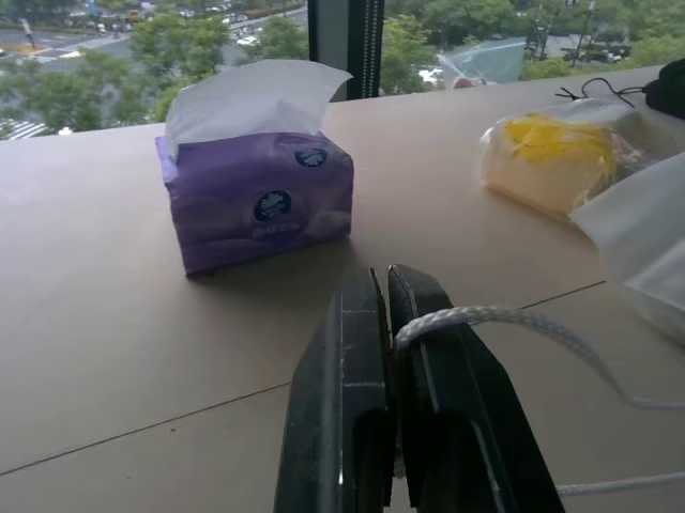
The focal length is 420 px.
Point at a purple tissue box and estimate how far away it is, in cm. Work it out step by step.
Location: (256, 192)
Edges: (165, 183), (333, 142)
Size in pixels = √((333 − 165)² + (183 − 142)²) = 173 px
True size ≈ 10.7 cm
Distance from the camera = focal length × true size ÷ size in pixels = 420 × 10.7 ÷ 173 = 26.0 cm
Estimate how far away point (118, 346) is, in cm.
21.8
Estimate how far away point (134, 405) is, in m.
0.19
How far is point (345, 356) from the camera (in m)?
0.06
